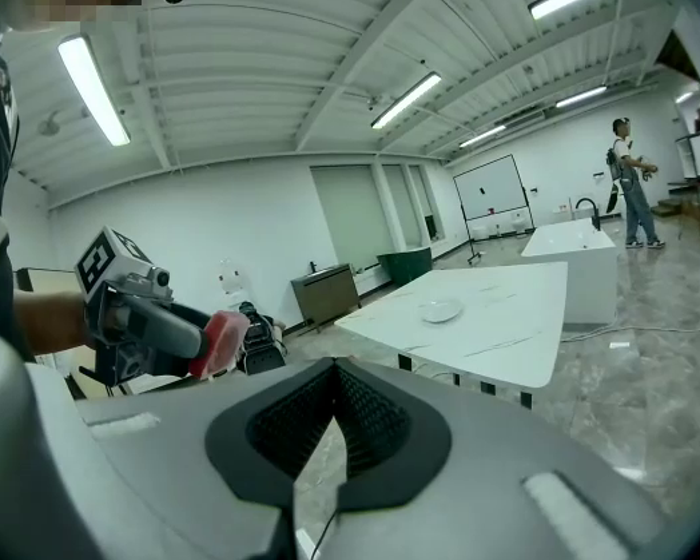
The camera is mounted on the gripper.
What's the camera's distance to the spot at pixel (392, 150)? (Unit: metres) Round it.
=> 4.13 m
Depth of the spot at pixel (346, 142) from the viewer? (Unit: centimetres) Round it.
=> 345 cm
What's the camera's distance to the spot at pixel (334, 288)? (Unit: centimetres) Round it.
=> 295 cm
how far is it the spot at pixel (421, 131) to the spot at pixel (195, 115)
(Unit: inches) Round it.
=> 171 in
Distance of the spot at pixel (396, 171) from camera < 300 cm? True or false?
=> false
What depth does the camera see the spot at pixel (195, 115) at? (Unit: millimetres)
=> 1511 mm
